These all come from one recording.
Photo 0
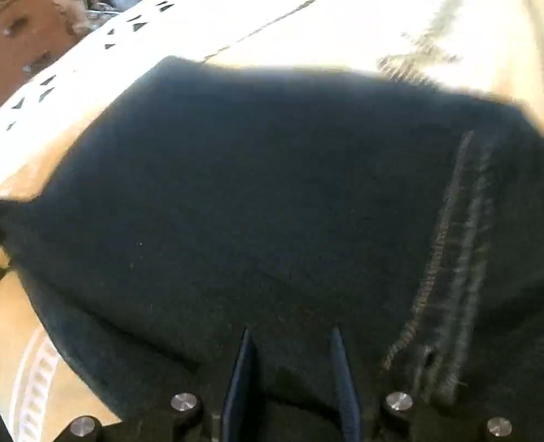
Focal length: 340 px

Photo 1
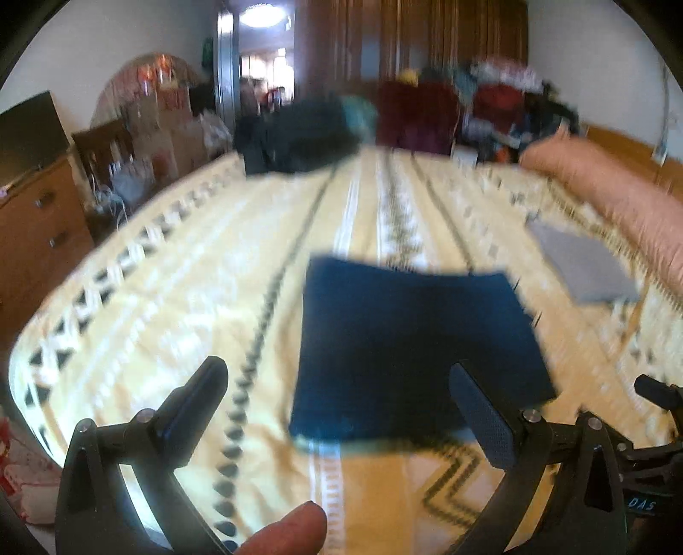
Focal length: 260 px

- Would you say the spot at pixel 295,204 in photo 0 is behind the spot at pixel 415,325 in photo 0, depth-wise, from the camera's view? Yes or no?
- Yes.
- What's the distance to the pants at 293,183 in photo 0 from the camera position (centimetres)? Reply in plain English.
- 17.0 centimetres or so.
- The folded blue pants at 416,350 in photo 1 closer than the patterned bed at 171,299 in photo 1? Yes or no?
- Yes.
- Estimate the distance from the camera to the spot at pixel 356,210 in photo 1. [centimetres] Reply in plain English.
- Approximately 65.4 centimetres.
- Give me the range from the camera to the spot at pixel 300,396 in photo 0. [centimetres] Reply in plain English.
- 10.6 centimetres, roughly.
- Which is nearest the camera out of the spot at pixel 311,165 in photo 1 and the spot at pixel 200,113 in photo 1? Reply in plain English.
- the spot at pixel 311,165 in photo 1
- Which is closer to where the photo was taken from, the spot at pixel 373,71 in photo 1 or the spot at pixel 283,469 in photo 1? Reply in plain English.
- The spot at pixel 283,469 in photo 1 sits closer.
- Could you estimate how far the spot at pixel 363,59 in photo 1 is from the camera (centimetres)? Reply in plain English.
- The depth is 160.8 centimetres.
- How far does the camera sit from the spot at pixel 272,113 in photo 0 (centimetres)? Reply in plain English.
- The depth is 20.4 centimetres.
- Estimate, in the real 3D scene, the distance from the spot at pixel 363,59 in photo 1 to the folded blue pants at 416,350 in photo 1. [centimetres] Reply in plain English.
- My estimate is 234.0 centimetres.
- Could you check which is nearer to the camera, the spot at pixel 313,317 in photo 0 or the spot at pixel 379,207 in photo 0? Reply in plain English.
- Going with the spot at pixel 313,317 in photo 0.
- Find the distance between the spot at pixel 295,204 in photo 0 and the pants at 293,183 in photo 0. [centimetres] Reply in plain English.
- Estimated: 1.4 centimetres.
